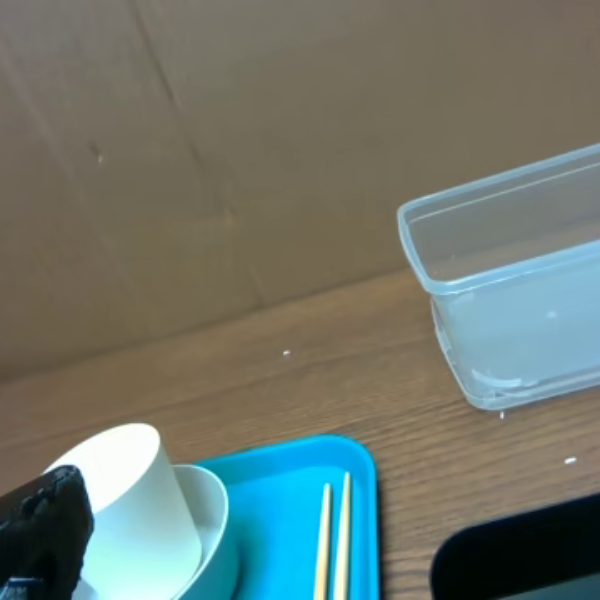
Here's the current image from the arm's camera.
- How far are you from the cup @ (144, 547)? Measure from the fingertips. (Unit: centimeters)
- About 23.2 centimeters
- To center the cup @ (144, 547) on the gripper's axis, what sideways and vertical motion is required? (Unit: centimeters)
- Left 10.5 centimeters and down 16.3 centimeters
